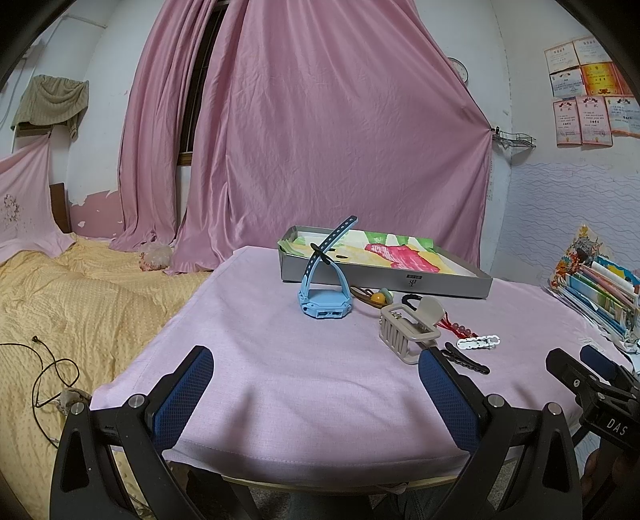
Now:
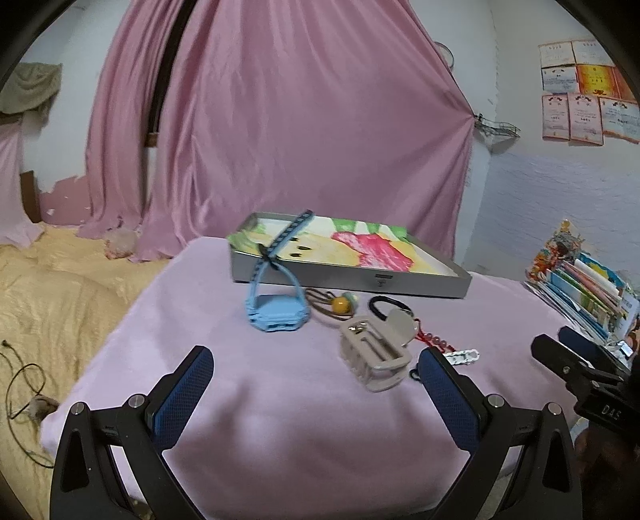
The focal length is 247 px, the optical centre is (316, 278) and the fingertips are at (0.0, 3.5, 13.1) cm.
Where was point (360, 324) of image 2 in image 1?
[396, 310]
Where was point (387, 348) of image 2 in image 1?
[419, 329]
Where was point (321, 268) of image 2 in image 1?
[361, 268]
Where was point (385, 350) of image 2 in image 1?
[418, 330]
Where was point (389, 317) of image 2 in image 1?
[420, 306]
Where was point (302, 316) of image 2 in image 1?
[346, 306]
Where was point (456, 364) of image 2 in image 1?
[479, 348]
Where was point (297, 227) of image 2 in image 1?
[336, 237]
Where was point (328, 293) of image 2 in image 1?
[367, 290]
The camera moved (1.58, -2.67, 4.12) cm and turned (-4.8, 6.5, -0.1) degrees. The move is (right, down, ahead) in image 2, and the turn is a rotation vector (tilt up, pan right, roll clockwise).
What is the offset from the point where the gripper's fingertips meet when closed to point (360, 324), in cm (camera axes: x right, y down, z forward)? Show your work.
In image 1: (396, 310)
Lens distortion: small
Without the rotation = (396, 310) rotated by (4.8, -6.5, 0.1) degrees = (366, 289)
Shift in y = 289 − 324 = -35 px
Pixels from centre = 289 − 278 = 11 px
Depth = (focal length × move down − pixels from centre × move ahead) / shift = (247 × (-2.67) − 11 × 4.12) / (-35) = (-659.49 − 45.32) / (-35) = -704.81 / (-35) = 20.1 cm
Right of the camera = (x − centre x) × depth / focal length = (360 − 316) × 20.1 / 247 = 3.6 cm
Down from the camera = (y − centre y) × depth / focal length = (324 − 278) × 20.1 / 247 = 3.7 cm
Offset = (right, down, depth) − fingertips = (3.6, 3.7, 20.1) − (0.0, 3.5, 13.1) = (3.6, 0.2, 7.0) cm
Is that point where the fingertips would close? no
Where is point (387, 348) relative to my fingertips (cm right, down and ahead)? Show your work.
In image 1: (419, 329)
Lens distortion: small
Without the rotation = (419, 329) rotated by (4.8, -6.5, 0.1) degrees = (386, 306)
Shift in y = 306 − 348 = -42 px
Pixels from centre = 306 − 278 = 28 px
Depth = (focal length × move down − pixels from centre × move ahead) / shift = (247 × (-2.67) − 28 × 4.12) / (-42) = (-659.49 − 115.36) / (-42) = -774.85 / (-42) = 18.4 cm
Right of the camera ≈ 5.6 cm
Down from the camera ≈ 5.5 cm
Offset = (right, down, depth) − fingertips = (5.6, 5.5, 18.4) − (0.0, 3.5, 13.1) = (5.6, 2.0, 5.3) cm
Is that point where the fingertips would close? no
